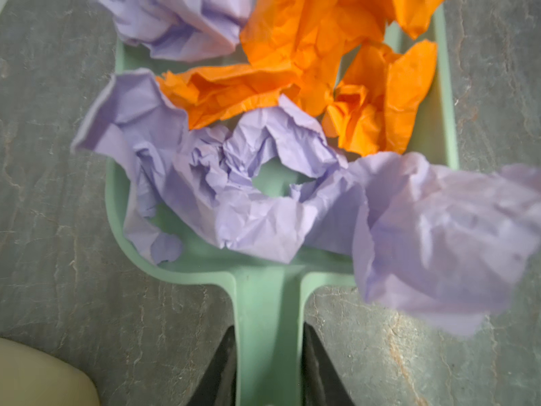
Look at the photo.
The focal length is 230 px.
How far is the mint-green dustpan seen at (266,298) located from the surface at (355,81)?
3.6 inches.
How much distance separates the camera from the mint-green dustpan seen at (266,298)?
3.4 inches.
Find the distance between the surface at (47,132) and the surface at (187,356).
11.7 inches.
